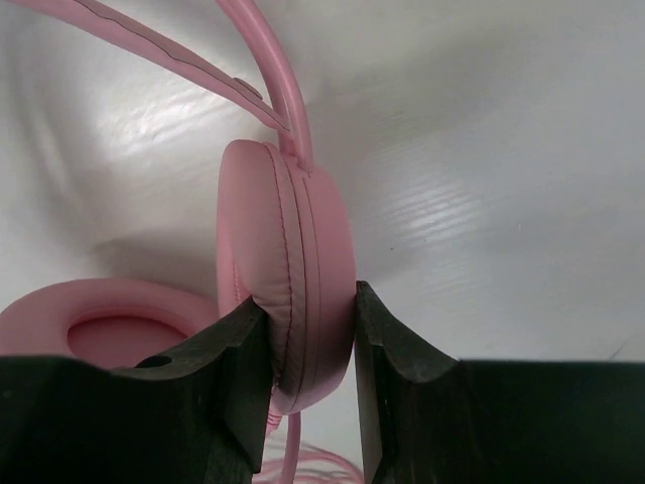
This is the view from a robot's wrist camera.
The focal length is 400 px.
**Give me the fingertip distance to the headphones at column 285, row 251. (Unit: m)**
0.038 m

